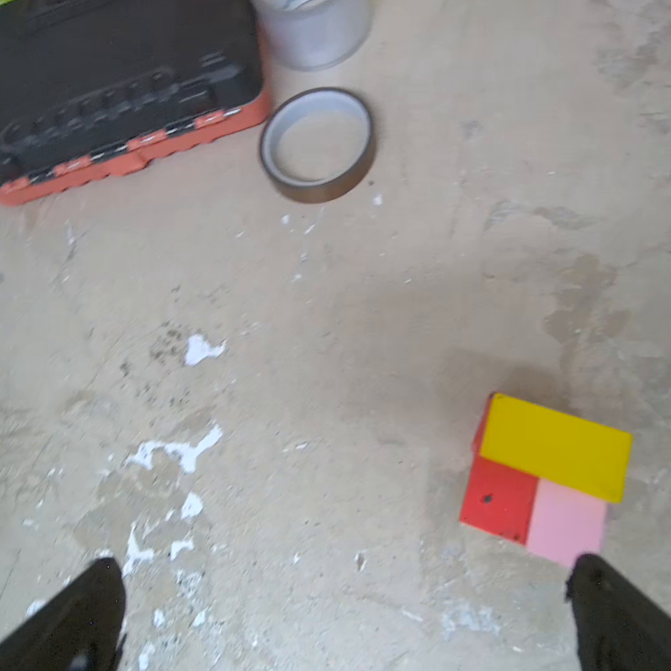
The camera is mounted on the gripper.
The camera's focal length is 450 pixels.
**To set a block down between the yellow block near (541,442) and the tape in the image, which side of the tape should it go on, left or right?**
Right

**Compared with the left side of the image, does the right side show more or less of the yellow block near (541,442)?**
More

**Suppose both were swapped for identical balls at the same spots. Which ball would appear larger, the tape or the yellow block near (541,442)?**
The yellow block

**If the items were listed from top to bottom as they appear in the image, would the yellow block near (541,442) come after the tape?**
Yes

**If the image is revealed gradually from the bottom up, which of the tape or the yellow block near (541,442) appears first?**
The yellow block

